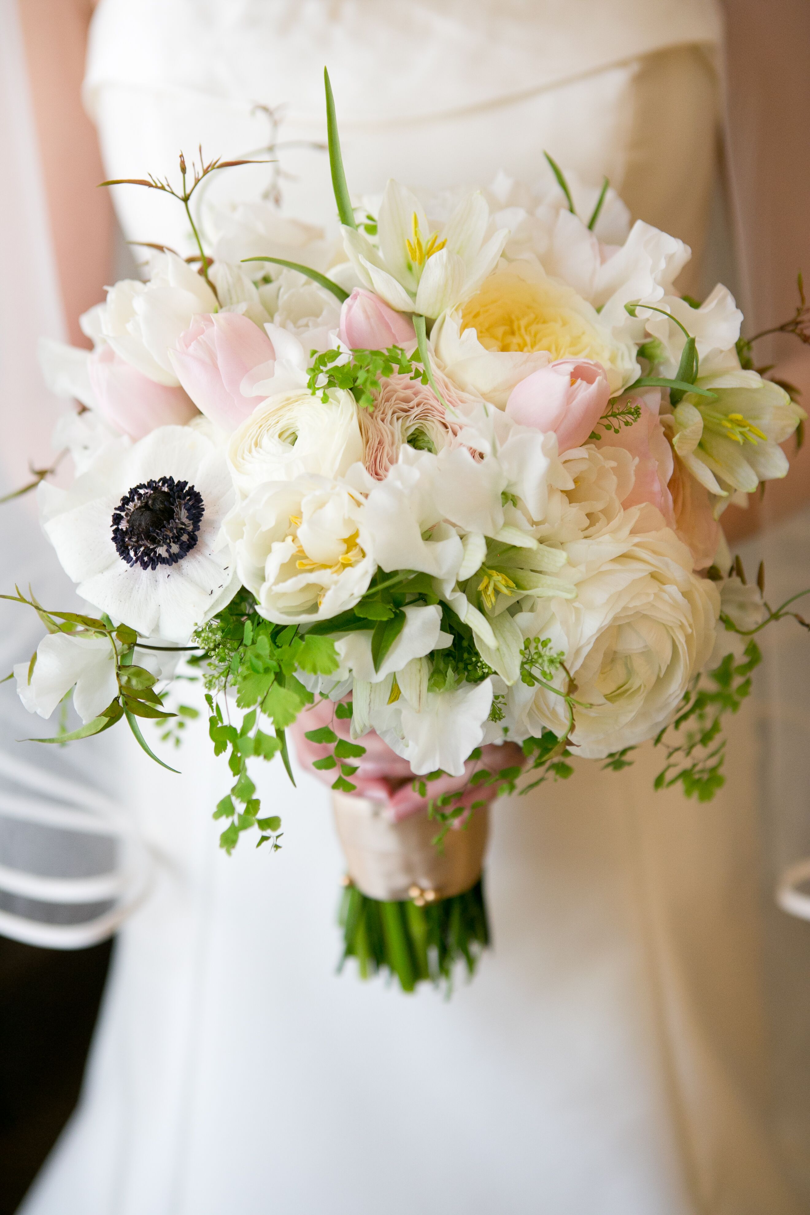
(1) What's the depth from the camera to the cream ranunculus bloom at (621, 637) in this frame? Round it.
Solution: 44 centimeters.
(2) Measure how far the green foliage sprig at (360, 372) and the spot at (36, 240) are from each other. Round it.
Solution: 31 centimeters.
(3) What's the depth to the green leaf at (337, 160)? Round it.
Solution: 43 centimeters.
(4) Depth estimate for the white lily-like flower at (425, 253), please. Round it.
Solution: 44 centimeters.
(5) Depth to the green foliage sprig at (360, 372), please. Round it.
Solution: 41 centimeters.
